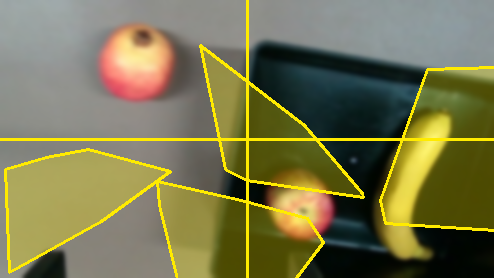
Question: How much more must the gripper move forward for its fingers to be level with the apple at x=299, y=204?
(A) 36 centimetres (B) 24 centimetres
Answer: (B) 24 centimetres

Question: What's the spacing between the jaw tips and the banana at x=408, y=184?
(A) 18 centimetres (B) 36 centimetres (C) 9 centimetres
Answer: (B) 36 centimetres

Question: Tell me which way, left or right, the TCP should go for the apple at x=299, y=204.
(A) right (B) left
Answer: (A) right

